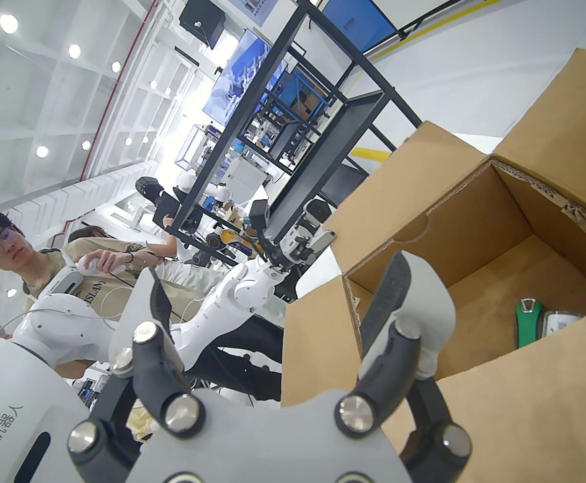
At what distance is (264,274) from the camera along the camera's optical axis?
51.0 cm

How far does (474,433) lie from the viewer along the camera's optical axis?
5.98 inches

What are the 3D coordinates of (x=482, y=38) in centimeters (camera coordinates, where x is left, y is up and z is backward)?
(-141.3, 151.0, -163.4)

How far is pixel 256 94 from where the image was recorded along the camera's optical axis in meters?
0.708

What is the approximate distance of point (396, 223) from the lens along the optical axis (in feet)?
1.053

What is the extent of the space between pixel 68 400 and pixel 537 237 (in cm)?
71.3

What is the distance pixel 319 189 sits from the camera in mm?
806

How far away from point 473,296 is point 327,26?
0.707m

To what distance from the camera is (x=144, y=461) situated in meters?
0.051

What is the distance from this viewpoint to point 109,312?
778 millimetres

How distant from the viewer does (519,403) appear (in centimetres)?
14.4

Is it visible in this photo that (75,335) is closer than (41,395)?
No

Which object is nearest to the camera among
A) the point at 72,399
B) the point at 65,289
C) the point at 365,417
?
the point at 365,417

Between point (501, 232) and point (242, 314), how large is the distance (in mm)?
497

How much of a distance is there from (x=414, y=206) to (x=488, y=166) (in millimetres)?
86

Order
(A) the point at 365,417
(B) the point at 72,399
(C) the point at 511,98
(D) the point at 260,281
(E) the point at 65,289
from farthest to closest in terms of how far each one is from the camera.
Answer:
(C) the point at 511,98, (E) the point at 65,289, (D) the point at 260,281, (B) the point at 72,399, (A) the point at 365,417

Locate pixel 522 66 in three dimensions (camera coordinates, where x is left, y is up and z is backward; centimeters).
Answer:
(-130.2, 98.8, -122.9)

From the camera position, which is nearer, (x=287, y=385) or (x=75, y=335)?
(x=287, y=385)

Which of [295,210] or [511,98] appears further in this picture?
[511,98]

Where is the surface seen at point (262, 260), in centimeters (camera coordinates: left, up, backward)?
(6.6, -4.8, -50.9)

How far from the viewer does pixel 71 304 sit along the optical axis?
1.412ft

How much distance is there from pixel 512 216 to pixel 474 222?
0.051 m

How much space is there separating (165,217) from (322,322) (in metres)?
1.447
